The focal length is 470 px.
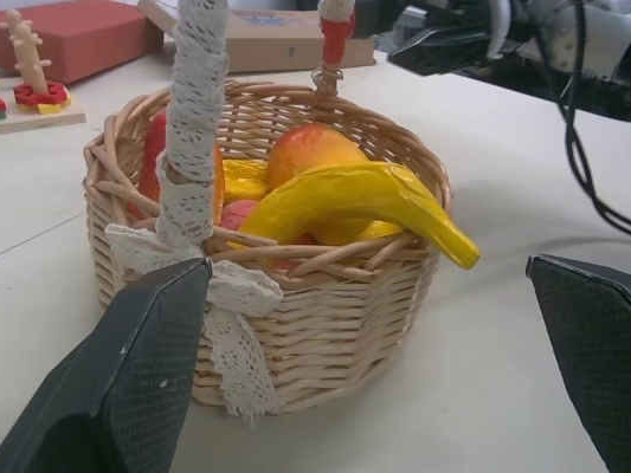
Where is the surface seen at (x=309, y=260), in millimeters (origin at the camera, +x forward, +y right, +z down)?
(165, -2, 9)

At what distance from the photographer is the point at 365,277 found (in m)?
0.178

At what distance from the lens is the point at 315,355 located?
0.646ft

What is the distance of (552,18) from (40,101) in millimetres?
473

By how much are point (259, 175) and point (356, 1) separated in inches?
5.72

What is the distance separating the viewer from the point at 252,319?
0.173 m

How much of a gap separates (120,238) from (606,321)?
138mm

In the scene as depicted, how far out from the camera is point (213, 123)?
13.8cm

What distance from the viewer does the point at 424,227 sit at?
0.592 feet

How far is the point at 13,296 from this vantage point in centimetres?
27.3

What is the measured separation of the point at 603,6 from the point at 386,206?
0.851ft

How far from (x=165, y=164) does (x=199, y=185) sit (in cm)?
1.2

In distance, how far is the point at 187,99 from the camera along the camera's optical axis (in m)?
0.133

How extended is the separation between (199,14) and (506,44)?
26.3 cm

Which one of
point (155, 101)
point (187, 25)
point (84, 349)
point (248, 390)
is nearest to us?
point (84, 349)

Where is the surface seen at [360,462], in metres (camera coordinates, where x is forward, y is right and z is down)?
(0.215, 0.021, 0.105)

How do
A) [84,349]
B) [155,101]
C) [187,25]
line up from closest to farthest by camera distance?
[84,349] < [187,25] < [155,101]

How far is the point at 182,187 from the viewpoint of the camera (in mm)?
143

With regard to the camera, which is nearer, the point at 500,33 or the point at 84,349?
the point at 84,349

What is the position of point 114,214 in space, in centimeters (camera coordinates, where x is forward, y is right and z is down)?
(18.1, -7.8, -0.9)

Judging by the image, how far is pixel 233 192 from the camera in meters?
0.293

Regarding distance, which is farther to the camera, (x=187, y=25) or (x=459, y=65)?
(x=459, y=65)

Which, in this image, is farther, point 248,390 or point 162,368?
point 248,390
